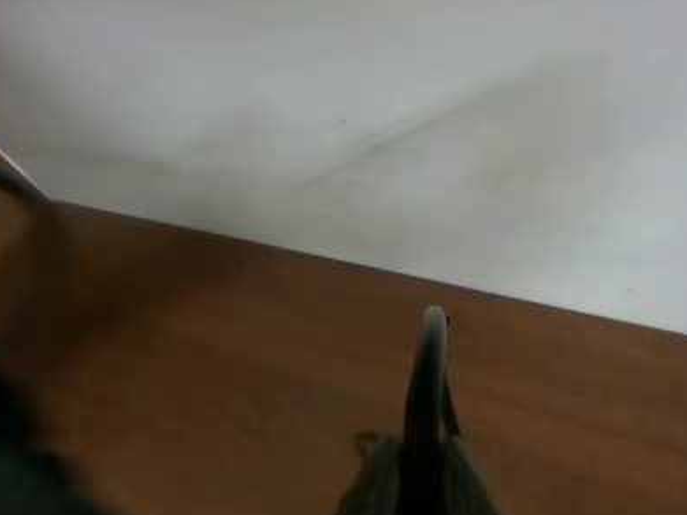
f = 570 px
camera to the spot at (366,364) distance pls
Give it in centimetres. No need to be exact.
61 centimetres
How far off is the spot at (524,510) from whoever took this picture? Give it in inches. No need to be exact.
18 inches
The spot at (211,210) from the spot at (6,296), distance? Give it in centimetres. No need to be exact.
38 centimetres
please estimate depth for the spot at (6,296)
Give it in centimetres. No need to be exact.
93 centimetres
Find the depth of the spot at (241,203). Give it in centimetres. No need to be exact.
72 centimetres
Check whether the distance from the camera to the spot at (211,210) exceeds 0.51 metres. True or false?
True
